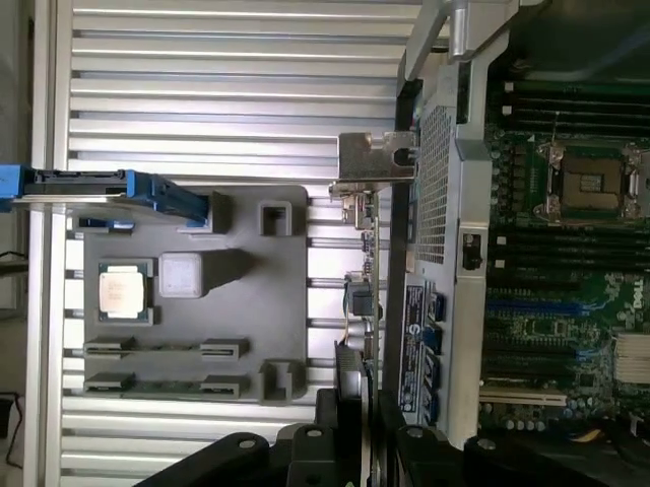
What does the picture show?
A gripper holds a circuit board between a grey parts holder and an open computer case.
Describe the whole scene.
A grey holder with computer parts sits on a ribbed metal surface, beside an open computer case with a green circuit board on the right. Black gripper fingers reach in from the bottom and hold a thin circuit board with a metal bracket. A blue-framed part stands at the upper left of the holder.
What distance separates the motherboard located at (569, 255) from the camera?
About 36.0 cm.
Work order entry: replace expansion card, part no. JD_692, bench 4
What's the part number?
The part number is JD_692.
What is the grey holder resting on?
The grey holder is on a ribbed, silvery metal surface.
